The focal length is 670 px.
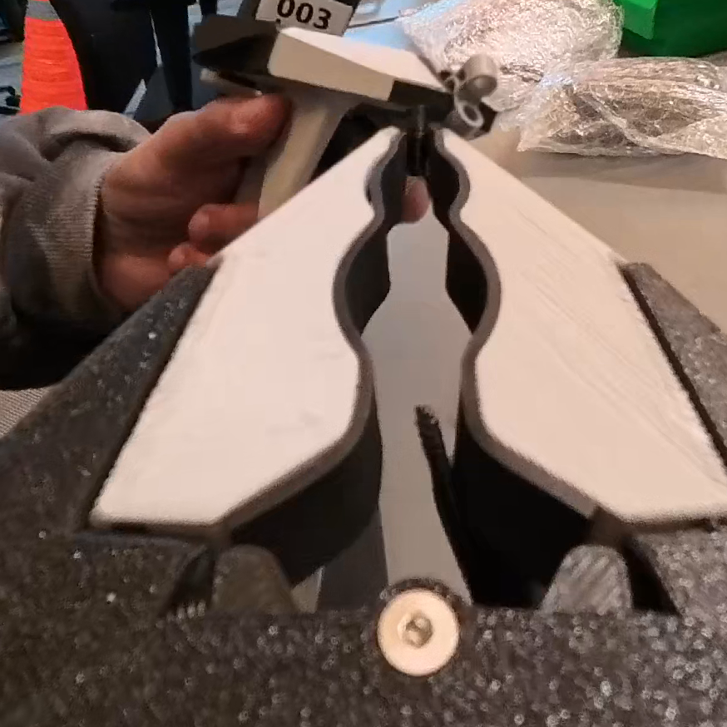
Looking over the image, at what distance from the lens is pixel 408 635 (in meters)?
0.059

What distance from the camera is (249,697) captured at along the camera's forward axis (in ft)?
0.184

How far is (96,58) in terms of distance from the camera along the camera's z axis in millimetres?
1054

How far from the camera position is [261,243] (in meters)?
0.099

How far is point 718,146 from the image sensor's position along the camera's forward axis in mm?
334

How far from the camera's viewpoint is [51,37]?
78.57 inches

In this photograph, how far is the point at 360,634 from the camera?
2.29 inches

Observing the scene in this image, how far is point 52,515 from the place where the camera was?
72 mm

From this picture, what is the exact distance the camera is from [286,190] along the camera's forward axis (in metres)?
0.191
